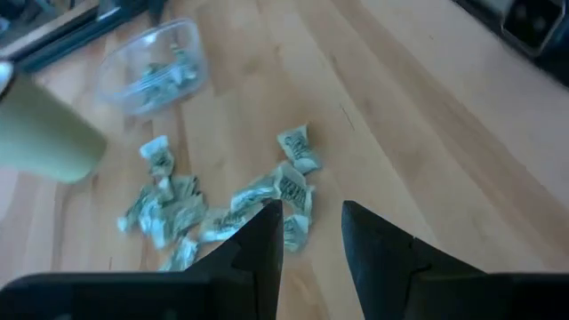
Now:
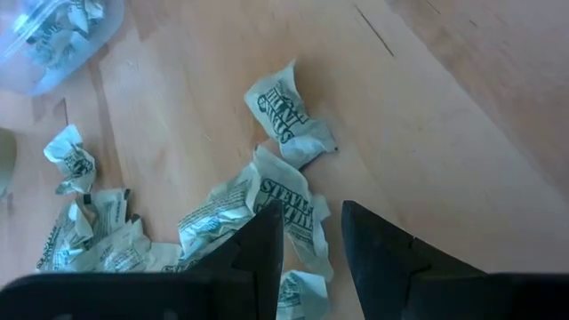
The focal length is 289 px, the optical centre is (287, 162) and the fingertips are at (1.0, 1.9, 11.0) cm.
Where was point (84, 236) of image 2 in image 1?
[167, 198]
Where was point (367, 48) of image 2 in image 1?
[343, 124]
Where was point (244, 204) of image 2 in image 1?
[272, 185]
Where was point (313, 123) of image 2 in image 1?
[312, 153]
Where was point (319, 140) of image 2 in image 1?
[314, 162]
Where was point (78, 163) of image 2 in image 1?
[162, 158]
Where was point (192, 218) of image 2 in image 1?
[240, 191]
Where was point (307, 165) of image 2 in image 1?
[306, 173]
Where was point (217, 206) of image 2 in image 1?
[257, 185]
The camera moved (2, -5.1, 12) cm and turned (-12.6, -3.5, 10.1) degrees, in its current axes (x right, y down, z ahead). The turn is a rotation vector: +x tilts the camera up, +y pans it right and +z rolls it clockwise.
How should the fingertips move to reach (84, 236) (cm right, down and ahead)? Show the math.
In image 1: (167, 198)
Lens distortion: small
Corrected for the turn = (167, 198) rotated by (12.6, 3.5, -10.1) degrees = (191, 153)
Shift in x = 191 - 84 = 107 px
Pixels from centre = 191 - 287 = -96 px
Depth = (focal length * move right - pixels from centre * move ahead) / shift = (289 * 2 - (-96) * 12) / 107 = (578 - (-1152)) / 107 = 1730 / 107 = 16.2 cm
Right of the camera = (x - centre x) * depth / focal length = (84 - 287) * 16.2 / 289 = -11.4 cm
Down from the camera = (y - centre y) * depth / focal length = (236 - 162) * 16.2 / 289 = 4.1 cm
Offset = (right, down, depth) - fingertips = (-11.4, 4.1, 16.2) - (1.0, 1.9, 11.0) = (-12.4, 2.2, 5.2) cm
Between the fingers? no
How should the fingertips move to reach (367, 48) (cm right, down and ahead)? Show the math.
In image 1: (343, 124)
Lens distortion: small
Corrected for the turn = (343, 124) rotated by (12.6, 3.5, -10.1) degrees = (351, 44)
Shift in x = 351 - 367 = -16 px
Pixels from centre = 351 - 287 = 64 px
Depth = (focal length * move right - pixels from centre * move ahead) / shift = (289 * 2 - 64 * 12) / (-16) = (578 - 768) / (-16) = -190 / (-16) = 11.9 cm
Right of the camera = (x - centre x) * depth / focal length = (367 - 287) * 11.9 / 289 = 3.3 cm
Down from the camera = (y - centre y) * depth / focal length = (48 - 162) * 11.9 / 289 = -4.7 cm
Offset = (right, down, depth) - fingertips = (3.3, -4.7, 11.9) - (1.0, 1.9, 11.0) = (2.3, -6.6, 0.9) cm
Between the fingers? no
